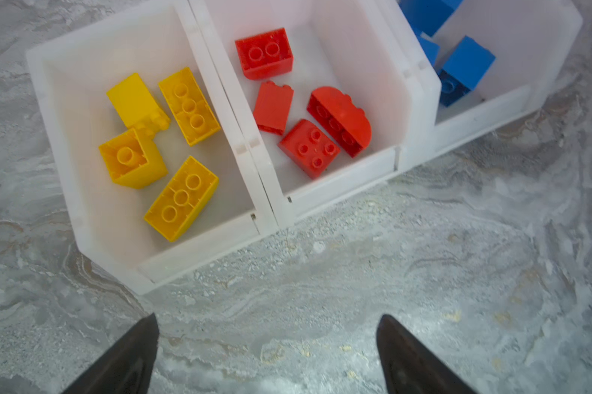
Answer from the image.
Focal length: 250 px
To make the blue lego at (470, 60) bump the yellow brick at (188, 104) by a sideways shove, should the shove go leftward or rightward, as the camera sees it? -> Leftward.
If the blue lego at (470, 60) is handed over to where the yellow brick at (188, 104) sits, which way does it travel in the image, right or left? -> Left.
